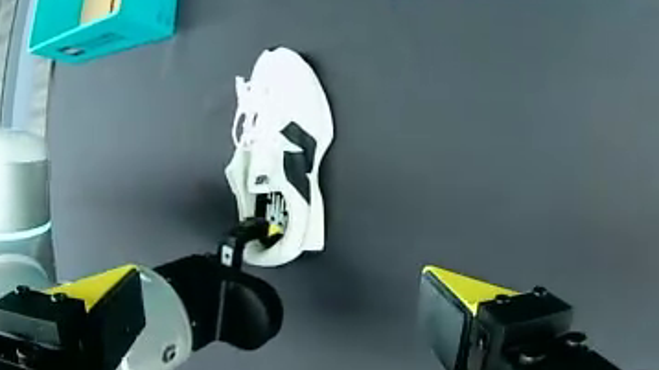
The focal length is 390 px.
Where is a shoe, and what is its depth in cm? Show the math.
Location: (284, 131)
Edges: (270, 266), (286, 48)
Apparent span = sqrt((286 - 270)**2 + (266 - 48)**2) = 219 px
True span ~ 29.0 cm
Distance from the camera = focal length * true span / apparent span = 390 * 29.0 / 219 = 51.6 cm
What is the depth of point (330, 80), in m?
0.533
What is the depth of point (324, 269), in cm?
51.4
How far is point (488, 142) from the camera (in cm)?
42.7
